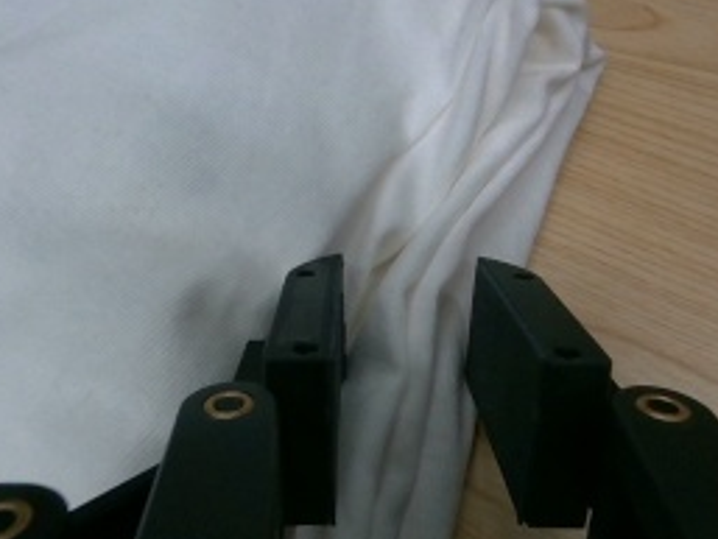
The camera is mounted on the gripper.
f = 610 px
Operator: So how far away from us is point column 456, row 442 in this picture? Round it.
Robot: 0.09 metres
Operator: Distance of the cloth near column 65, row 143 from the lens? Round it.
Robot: 0.12 metres
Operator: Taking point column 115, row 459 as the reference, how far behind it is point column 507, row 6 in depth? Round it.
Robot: 0.06 metres
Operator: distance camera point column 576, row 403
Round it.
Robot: 0.07 metres
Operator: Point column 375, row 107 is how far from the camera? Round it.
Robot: 0.13 metres
